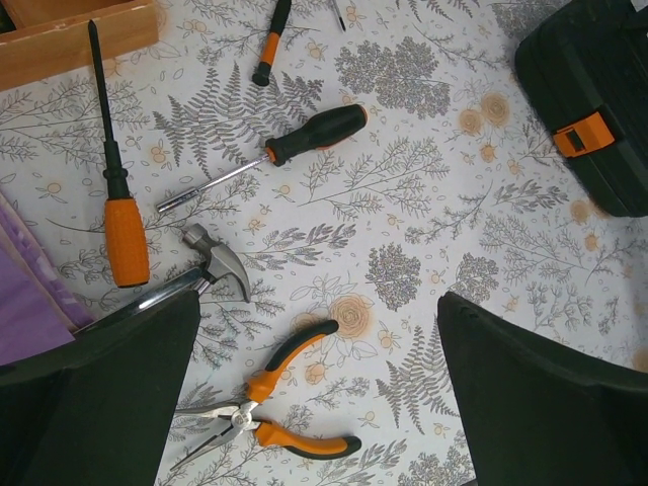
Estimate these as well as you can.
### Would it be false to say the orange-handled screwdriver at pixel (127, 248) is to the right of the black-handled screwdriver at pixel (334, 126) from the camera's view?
yes

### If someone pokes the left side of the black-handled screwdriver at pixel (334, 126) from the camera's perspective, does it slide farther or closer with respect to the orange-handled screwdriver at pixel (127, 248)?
farther

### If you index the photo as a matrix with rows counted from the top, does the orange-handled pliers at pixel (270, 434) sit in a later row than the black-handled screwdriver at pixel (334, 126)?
yes

